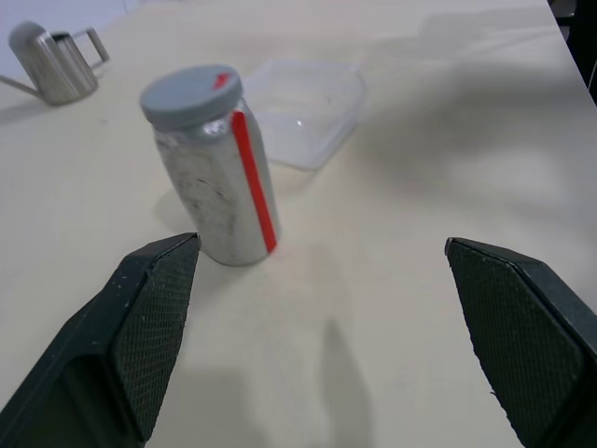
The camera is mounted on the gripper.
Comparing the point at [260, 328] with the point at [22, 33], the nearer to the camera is the point at [260, 328].
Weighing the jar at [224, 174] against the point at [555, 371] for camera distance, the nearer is the point at [555, 371].
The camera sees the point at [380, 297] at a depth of 20.6 cm.
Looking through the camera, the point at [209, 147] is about 18.5 cm away.
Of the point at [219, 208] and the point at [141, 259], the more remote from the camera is the point at [219, 208].
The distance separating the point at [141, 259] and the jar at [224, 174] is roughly 12.5 cm.
